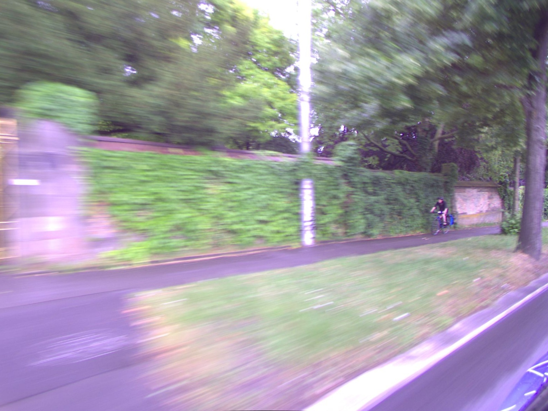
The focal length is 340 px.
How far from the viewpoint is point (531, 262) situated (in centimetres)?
746

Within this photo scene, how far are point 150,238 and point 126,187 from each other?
1137 mm

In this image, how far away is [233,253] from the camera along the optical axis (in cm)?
823

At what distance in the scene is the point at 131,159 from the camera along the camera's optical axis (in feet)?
22.6

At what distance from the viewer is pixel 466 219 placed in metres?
18.9

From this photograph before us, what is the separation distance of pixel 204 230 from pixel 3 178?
3913mm

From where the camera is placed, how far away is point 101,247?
6.63 metres

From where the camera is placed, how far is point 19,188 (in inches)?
225

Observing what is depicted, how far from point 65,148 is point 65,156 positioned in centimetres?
13

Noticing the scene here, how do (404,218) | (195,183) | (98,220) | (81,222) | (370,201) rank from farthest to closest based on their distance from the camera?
(404,218)
(370,201)
(195,183)
(98,220)
(81,222)

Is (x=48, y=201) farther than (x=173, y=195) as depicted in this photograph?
No

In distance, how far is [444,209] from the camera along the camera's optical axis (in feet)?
49.6

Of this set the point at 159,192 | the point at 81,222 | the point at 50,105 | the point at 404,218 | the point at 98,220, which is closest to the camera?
the point at 50,105

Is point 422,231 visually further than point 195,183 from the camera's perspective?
Yes

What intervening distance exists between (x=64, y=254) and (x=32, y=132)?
2139 millimetres

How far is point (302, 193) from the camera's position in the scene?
10.1m

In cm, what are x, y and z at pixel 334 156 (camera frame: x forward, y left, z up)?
(1171, -207, 161)

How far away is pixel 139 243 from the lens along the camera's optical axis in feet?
23.2

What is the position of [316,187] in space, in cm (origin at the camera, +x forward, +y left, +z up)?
(1065, -132, 53)

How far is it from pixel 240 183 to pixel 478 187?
17300 mm

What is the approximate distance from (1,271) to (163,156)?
11.4 feet

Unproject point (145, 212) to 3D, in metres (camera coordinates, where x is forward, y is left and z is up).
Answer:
(7.25, 2.78, -0.14)

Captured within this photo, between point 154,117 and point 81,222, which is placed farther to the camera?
point 154,117
